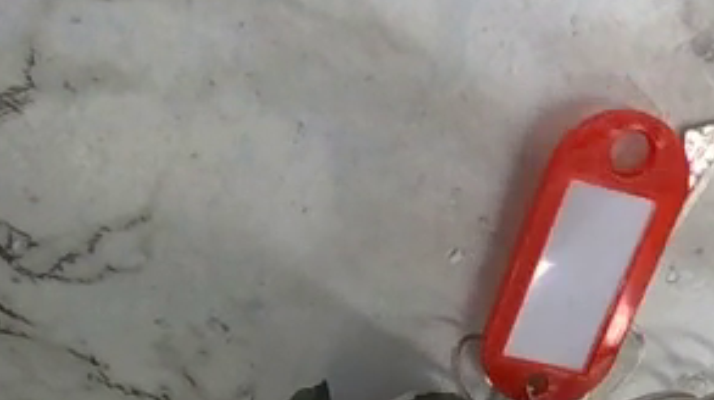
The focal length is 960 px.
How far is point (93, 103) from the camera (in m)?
0.137
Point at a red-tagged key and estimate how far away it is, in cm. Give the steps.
Position in the image: (610, 201)
Edges: (522, 231), (647, 285)
Size in the image = sqrt((647 - 522)^2 + (285 - 231)^2) = 136 px
Actual size: about 2.1 cm
Distance from the camera = focal length * actual size / size in the image = 960 * 2.1 / 136 = 14.8 cm
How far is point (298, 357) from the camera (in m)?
0.151
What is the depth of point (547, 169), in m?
0.141
